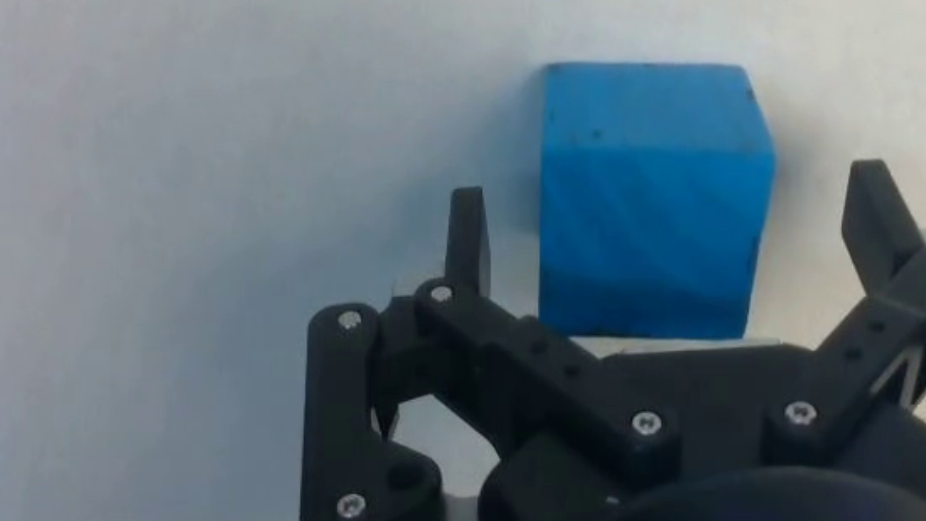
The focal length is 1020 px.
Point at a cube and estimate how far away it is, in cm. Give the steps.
Pixel: (656, 198)
Opposite edges: (539, 198), (769, 203)
Size in the image = sqrt((769 - 539)^2 + (203 - 198)^2) = 230 px
Real size ≈ 4.9 cm
Depth = focal length * real size / size in the image = 1020 * 4.9 / 230 = 21.7 cm
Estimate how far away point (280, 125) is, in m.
0.266
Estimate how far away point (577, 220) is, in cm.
22.3
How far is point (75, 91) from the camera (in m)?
0.262
